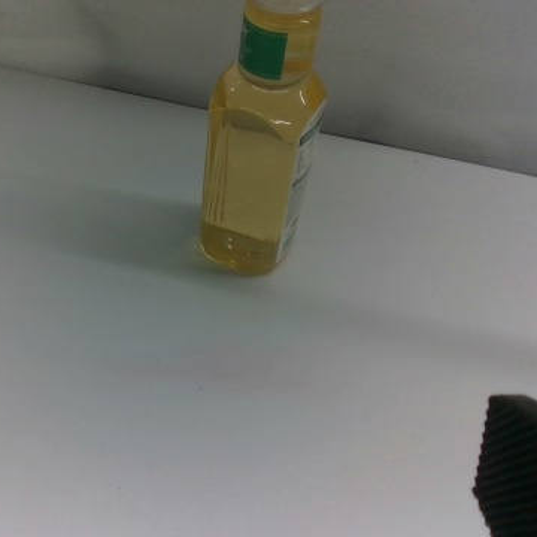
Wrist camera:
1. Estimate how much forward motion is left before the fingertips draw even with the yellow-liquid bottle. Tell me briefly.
Approximately 272mm.
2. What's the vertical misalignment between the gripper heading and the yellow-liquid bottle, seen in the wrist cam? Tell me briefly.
Offset is 34mm up.
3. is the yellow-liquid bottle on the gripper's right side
yep
